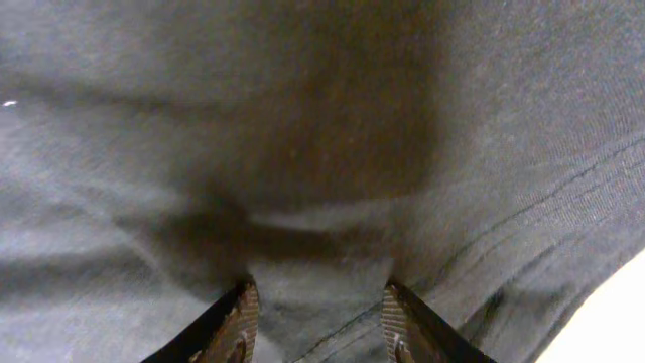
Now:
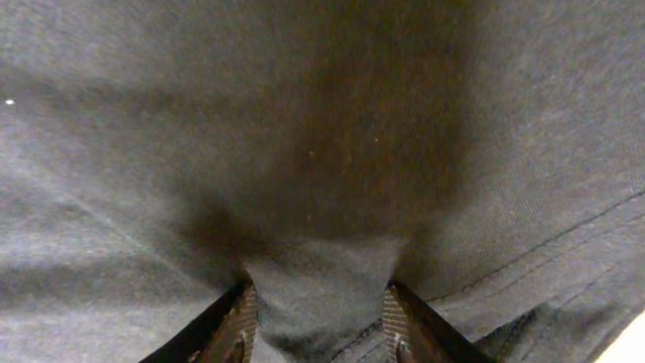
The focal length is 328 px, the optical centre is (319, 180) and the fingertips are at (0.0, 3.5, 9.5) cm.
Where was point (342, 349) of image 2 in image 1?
[324, 338]
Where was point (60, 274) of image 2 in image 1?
[49, 272]
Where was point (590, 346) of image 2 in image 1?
[549, 324]
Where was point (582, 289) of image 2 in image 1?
[539, 272]
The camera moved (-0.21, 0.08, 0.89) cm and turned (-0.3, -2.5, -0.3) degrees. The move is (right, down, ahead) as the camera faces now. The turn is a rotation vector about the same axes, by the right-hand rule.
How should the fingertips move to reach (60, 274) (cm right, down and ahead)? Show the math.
Match in image 1: (49, 272)
Lens distortion: small, but there's too little parallax to triangulate reliably
Depth ≈ 9.6 cm
Right of the camera = (x - centre x) · depth / focal length = (60 - 319) · 9.6 / 328 = -7.6 cm
Down from the camera = (y - centre y) · depth / focal length = (274 - 180) · 9.6 / 328 = 2.8 cm
From the fingertips = (right, down, depth) - fingertips = (-7.6, 2.8, 9.6) - (0.0, 3.5, 9.5) = (-7.6, -0.7, 0.1) cm
If I closed now, would that point be between the fingertips? no
